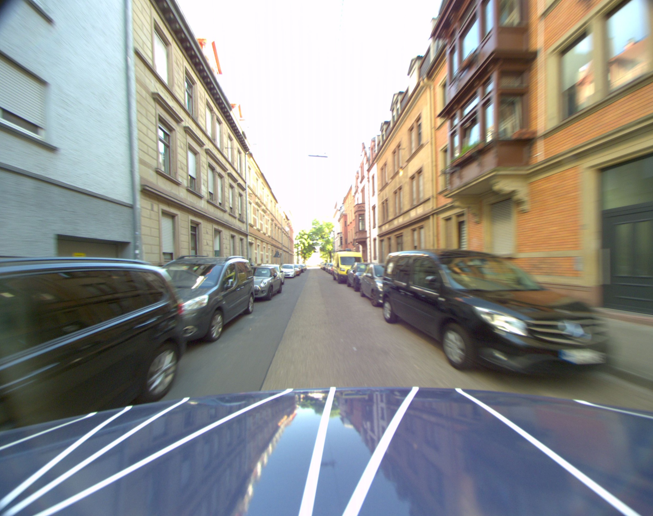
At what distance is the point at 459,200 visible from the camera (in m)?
9.16

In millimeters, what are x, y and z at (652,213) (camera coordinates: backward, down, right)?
(-4584, -851, 6336)

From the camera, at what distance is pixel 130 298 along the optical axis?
2634mm

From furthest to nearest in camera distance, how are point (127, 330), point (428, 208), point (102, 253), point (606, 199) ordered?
point (428, 208) → point (102, 253) → point (606, 199) → point (127, 330)

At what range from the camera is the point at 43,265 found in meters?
5.25

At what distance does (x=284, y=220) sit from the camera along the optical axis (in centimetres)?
4948

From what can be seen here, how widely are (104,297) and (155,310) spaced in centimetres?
72

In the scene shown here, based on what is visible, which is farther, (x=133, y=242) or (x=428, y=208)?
(x=428, y=208)

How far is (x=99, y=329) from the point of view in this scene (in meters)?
2.45

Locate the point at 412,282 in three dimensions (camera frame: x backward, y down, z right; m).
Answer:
(-4.71, 0.48, 1.68)

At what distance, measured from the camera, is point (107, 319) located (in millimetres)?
2329

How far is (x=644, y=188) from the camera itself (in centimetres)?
566

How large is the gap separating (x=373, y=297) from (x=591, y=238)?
5.60 m

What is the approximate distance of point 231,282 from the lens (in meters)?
6.21

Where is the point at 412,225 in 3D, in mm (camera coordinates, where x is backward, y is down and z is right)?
(-15803, -2062, 5580)

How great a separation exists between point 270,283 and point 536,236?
370 inches

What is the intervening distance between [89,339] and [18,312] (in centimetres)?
74

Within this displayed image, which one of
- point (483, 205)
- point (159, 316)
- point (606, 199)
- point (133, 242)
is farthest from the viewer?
point (483, 205)

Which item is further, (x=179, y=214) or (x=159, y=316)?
(x=179, y=214)

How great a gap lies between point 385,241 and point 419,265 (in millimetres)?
17745

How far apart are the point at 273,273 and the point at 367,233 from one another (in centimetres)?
1856

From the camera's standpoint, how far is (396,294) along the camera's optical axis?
5.52 meters

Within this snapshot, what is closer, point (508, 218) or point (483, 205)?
point (508, 218)
